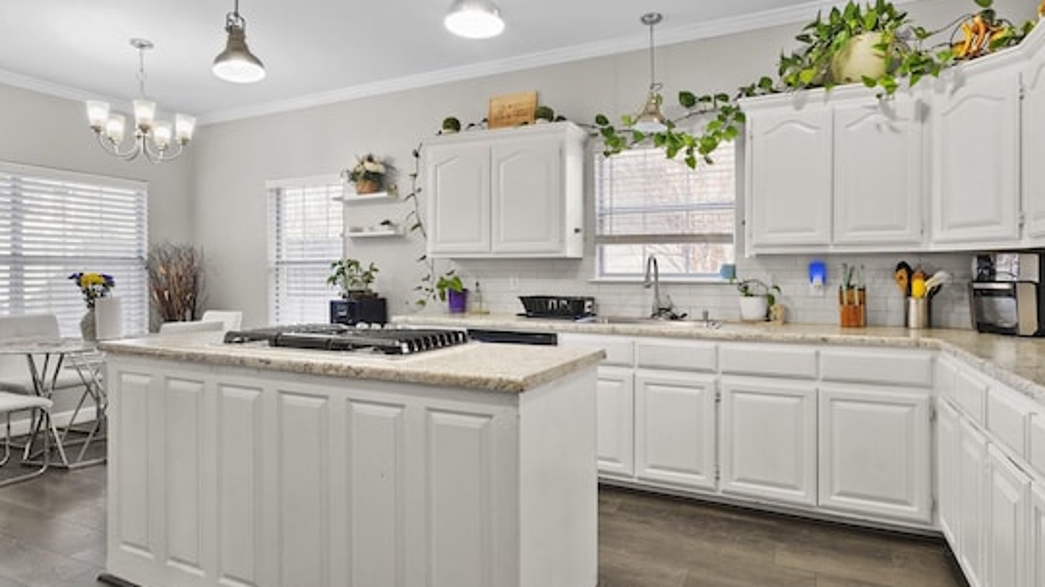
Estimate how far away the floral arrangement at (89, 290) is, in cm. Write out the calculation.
Endpoints: (71, 273), (93, 308)
Real span ≈ 28.1 cm
Span in the image = √((93 - 71)² + (308 - 273)²) = 41 px
Focal length ≈ 610 px
Depth = focal length × real span / span in the image = 610 × 28.1 / 41 = 418.1 cm
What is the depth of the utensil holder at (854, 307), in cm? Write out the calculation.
Endpoints: (852, 285), (852, 328)
Real span ≈ 23.2 cm
Span in the image = 328 - 285 = 43 px
Depth = focal length × real span / span in the image = 610 × 23.2 / 43 = 329.1 cm
